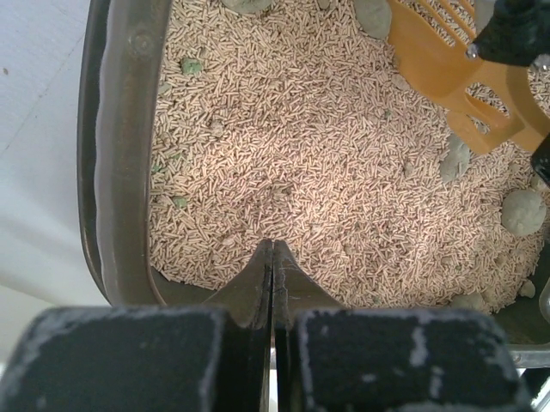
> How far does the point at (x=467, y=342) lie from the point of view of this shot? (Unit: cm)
Roughly 3.2 cm from the viewpoint.
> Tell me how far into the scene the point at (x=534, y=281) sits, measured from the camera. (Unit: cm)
Roughly 27.5 cm.
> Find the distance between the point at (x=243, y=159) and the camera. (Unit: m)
That's 0.212 m.
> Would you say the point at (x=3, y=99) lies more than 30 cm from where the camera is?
no
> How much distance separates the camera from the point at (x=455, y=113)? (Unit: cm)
Around 17.6 cm.
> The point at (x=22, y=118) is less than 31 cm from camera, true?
yes
